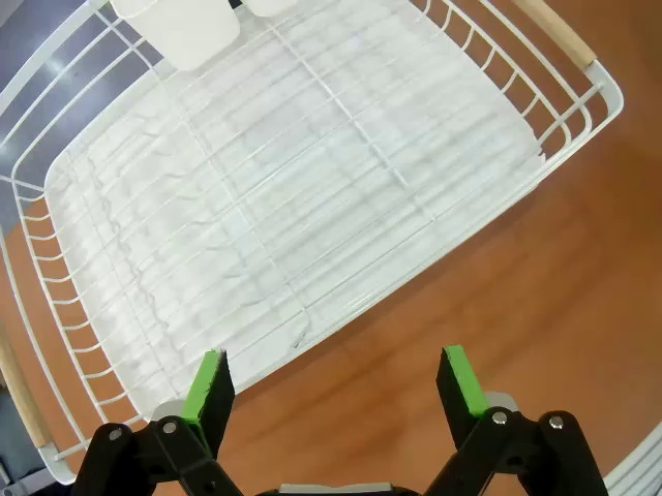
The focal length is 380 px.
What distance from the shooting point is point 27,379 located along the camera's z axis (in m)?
0.329

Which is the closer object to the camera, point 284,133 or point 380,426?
point 380,426

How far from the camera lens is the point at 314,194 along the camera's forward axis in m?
0.305

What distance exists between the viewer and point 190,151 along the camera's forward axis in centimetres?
32.5

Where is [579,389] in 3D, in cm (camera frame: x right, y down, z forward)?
(21.5, 11.7, 25.8)

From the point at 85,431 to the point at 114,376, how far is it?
89 millimetres

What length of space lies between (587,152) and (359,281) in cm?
24.0

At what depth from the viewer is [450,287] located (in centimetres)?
28.4

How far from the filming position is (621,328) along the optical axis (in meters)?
0.258

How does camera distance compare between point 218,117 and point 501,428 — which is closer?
point 501,428

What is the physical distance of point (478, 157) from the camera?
0.950ft

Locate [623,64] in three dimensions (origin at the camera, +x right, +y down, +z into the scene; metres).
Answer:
(0.314, -0.203, 0.275)

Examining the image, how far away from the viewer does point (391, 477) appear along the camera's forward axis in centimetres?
27.2

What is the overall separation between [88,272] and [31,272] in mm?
104

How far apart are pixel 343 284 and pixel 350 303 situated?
0.015 metres

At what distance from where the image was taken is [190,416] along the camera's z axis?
0.101 m

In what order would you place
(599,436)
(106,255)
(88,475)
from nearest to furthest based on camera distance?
1. (88,475)
2. (599,436)
3. (106,255)

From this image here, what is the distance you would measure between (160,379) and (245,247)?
14.7 centimetres

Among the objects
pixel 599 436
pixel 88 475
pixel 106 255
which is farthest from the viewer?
pixel 106 255

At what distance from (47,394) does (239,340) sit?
10.56 inches

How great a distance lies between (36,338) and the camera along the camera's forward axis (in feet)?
1.088

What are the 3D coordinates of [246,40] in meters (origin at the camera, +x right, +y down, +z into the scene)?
(-0.084, -0.215, 0.331)

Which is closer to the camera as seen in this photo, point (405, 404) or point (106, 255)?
point (405, 404)
